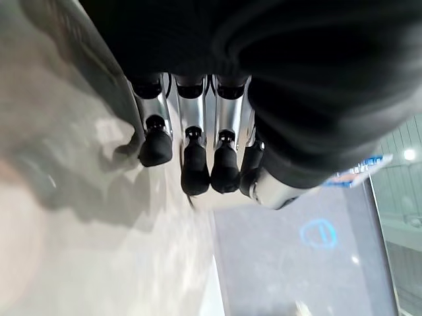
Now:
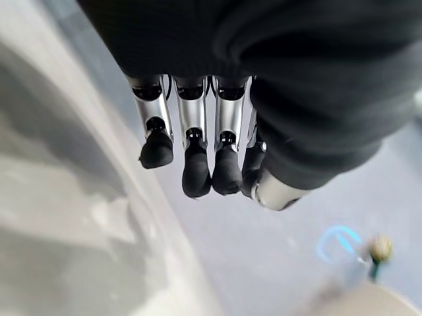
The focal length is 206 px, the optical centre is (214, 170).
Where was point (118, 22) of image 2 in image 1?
on the gripper
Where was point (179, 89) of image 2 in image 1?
on the gripper
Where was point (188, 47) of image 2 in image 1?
on the gripper
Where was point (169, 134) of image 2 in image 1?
on the gripper
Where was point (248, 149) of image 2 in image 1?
on the gripper
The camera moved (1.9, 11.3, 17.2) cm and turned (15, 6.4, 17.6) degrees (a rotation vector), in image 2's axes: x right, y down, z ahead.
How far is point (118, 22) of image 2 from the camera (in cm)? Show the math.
In image 1: it moves with the camera, so can't triangulate
Depth ≈ 6.1 cm
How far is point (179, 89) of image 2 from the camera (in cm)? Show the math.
In image 1: it moves with the camera, so can't triangulate
Depth ≈ 12.7 cm
